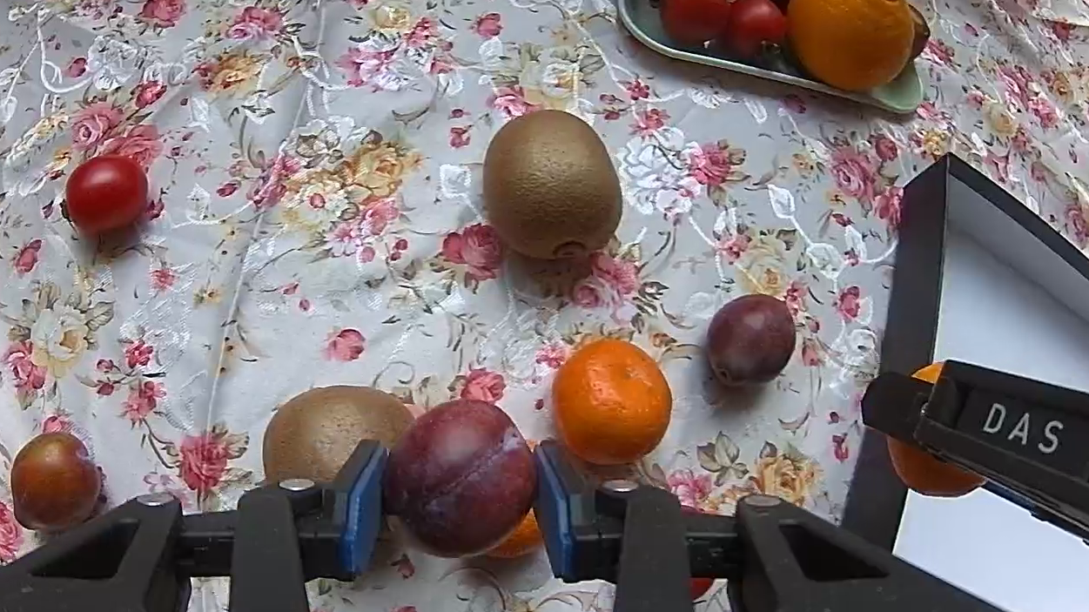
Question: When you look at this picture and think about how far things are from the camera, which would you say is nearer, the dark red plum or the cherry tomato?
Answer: dark red plum

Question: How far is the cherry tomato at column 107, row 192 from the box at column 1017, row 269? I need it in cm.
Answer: 44.7

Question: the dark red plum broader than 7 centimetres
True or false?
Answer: false

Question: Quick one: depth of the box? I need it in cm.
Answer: 26.1

